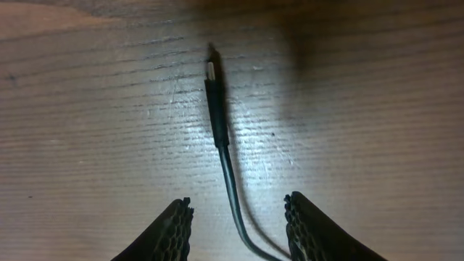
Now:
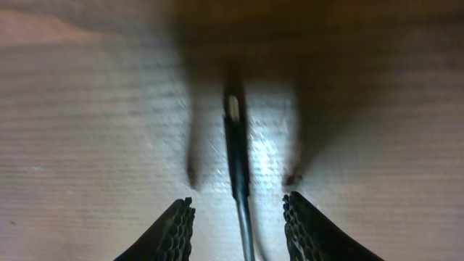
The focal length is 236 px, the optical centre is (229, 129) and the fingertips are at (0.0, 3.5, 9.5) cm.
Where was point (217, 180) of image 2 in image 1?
[205, 142]
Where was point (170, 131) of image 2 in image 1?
[164, 99]
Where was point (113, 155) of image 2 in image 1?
[117, 124]
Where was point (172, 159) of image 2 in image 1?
[168, 125]
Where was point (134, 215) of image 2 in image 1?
[136, 182]
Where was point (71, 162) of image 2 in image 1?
[82, 133]
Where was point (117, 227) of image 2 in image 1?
[122, 195]
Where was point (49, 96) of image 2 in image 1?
[65, 73]
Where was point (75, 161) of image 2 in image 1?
[86, 132]
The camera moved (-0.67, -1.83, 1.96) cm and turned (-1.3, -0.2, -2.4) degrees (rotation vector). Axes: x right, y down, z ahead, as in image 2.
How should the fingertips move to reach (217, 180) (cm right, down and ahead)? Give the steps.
In image 1: (205, 142)
Lens distortion: small
With the camera's turn undone = (205, 142) rotated by (1.3, 0.2, 2.4) degrees = (205, 136)
Shift in y = 136 − 180 = -44 px
Pixels from centre = 136 − 129 = 7 px
Depth = (focal length × move down − pixels from centre × move ahead) ÷ shift = (236 × (-1.83) − 7 × 1.96) ÷ (-44) = (-431.88 − 13.72) ÷ (-44) = -445.6 ÷ (-44) = 10.1 cm
Right of the camera = (x − centre x) × depth ÷ focal length = (217 − 229) × 10.1 ÷ 236 = -0.5 cm
Down from the camera = (y − centre y) × depth ÷ focal length = (180 − 129) × 10.1 ÷ 236 = 2.2 cm
From the fingertips = (right, down, depth) − fingertips = (-0.5, 2.2, 10.1) − (0.0, 3.5, 9.5) = (-0.5, -1.3, 0.6) cm
Is that point where the fingertips would close? maybe
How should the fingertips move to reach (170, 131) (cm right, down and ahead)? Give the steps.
In image 1: (164, 99)
Lens distortion: small
With the camera's turn undone = (164, 99) rotated by (1.3, 0.2, 2.4) degrees = (166, 91)
Shift in y = 91 − 131 = -40 px
Pixels from centre = 91 − 129 = -38 px
Depth = (focal length × move down − pixels from centre × move ahead) ÷ shift = (236 × (-1.83) − (-38) × 1.96) ÷ (-40) = (-431.88 − (-74.48)) ÷ (-40) = -357.4 ÷ (-40) = 8.9 cm
Right of the camera = (x − centre x) × depth ÷ focal length = (170 − 229) × 8.9 ÷ 236 = -2.2 cm
Down from the camera = (y − centre y) × depth ÷ focal length = (131 − 129) × 8.9 ÷ 236 = 0.1 cm
From the fingertips = (right, down, depth) − fingertips = (-2.2, 0.1, 8.9) − (0.0, 3.5, 9.5) = (-2.2, -3.4, -0.6) cm
Is that point where the fingertips would close? no
